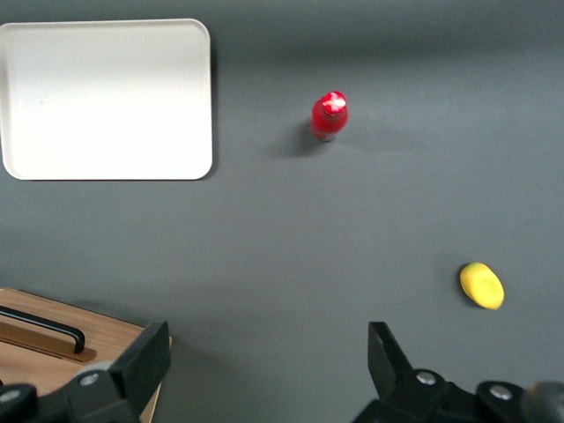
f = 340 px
how far away is the spot at pixel (124, 81) from the camera in this shot
In millimeters, please. Reply in plain English.
It's about 596 millimeters away.
How far into the scene is the spot at pixel (307, 336), counting from the camera? In millimeters, please. Reply in plain English.
Approximately 621 millimeters.
If I'm looking through this camera, how far away is the spot at pixel (412, 145)? In millimeters, please. Reply in plain English.
About 587 millimeters.
What is the distance between the camera and the spot at pixel (48, 97)? In millimeters, please. Reply in plain English.
It's about 604 millimeters away.
Between the spot at pixel (412, 145) and the spot at pixel (4, 245), what's the distance? In millimeters, please. Reply in plain English.
About 767 millimeters, straight-line.
What is the depth value of the spot at pixel (4, 245)? In millimeters, please. Reply in plain English.
Roughly 628 millimeters from the viewpoint.
What distance is the spot at pixel (138, 237) from the camera at? In millimeters, please. Reply in plain English.
It's 618 millimeters away.
